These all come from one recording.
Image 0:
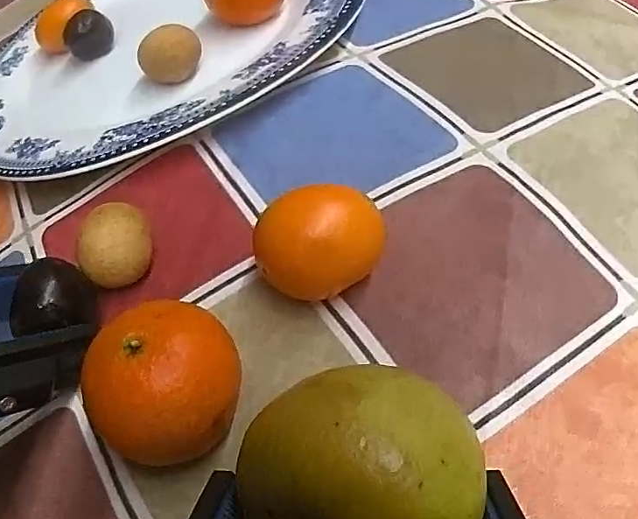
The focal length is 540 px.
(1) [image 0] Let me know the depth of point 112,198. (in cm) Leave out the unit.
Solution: 18.9
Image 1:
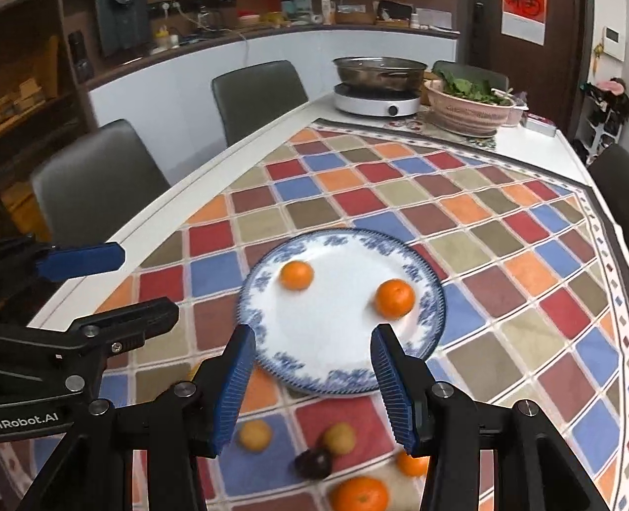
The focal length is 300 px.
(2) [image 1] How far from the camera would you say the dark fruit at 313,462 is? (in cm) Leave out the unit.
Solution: 18.3
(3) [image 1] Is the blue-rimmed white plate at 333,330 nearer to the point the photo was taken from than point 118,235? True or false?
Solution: true
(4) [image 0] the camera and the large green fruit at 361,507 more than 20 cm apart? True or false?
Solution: false
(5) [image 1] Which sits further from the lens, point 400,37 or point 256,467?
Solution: point 400,37
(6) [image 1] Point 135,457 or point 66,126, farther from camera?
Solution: point 66,126
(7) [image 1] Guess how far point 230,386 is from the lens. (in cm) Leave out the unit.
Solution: 8.6
